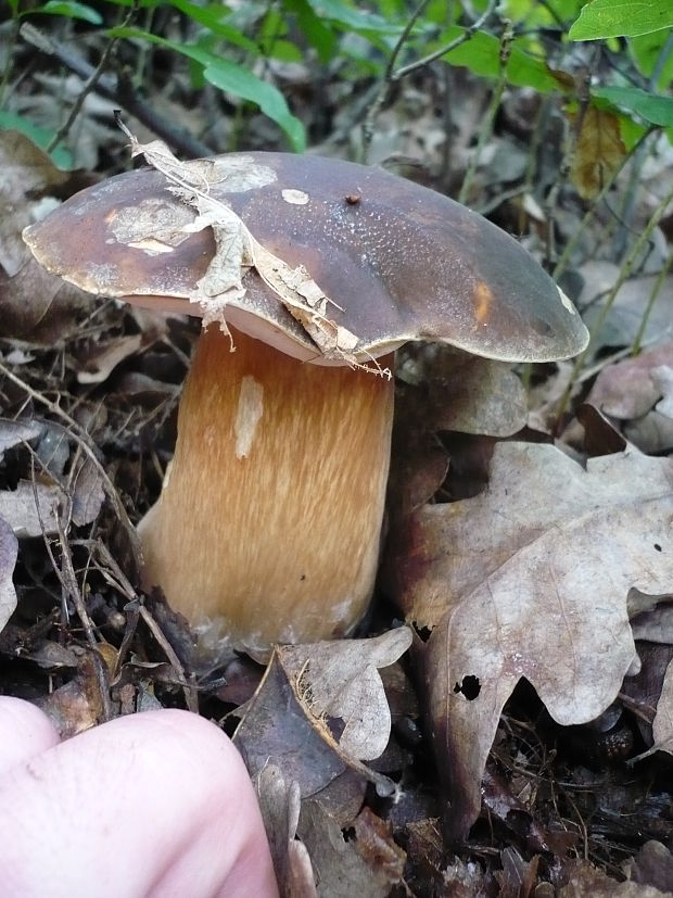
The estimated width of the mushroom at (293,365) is 10.5 centimetres.
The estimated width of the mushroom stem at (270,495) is 4.4 centimetres.
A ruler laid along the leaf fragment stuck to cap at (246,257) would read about 6.2 centimetres.
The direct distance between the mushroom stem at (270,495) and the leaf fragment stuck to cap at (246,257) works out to 5.4 centimetres.
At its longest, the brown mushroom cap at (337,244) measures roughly 9.7 centimetres.
